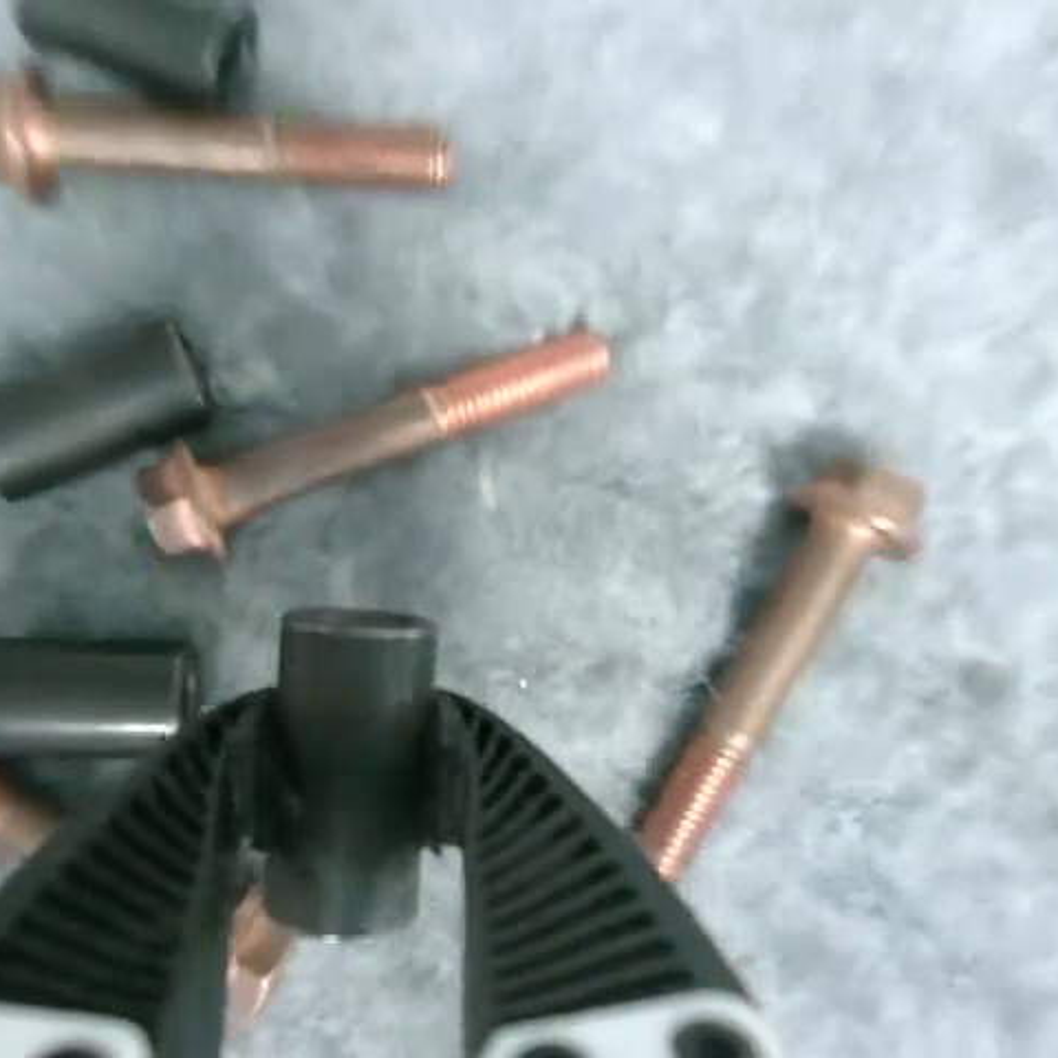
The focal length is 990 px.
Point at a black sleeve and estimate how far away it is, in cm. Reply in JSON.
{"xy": [351, 664], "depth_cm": 11.4}
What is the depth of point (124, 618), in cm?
15.2
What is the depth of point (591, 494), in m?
0.15
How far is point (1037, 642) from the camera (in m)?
0.15
